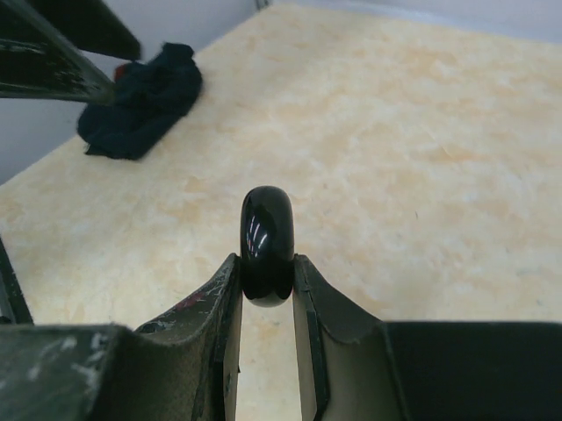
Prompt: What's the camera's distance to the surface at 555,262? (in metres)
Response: about 0.284 metres

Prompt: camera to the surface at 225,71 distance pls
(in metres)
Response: about 0.631 metres

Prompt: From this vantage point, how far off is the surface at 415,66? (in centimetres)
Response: about 49.6 centimetres

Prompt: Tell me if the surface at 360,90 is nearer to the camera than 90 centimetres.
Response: yes

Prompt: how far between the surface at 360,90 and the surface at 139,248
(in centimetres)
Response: about 36.9 centimetres

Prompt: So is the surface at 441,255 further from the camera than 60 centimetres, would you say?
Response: no

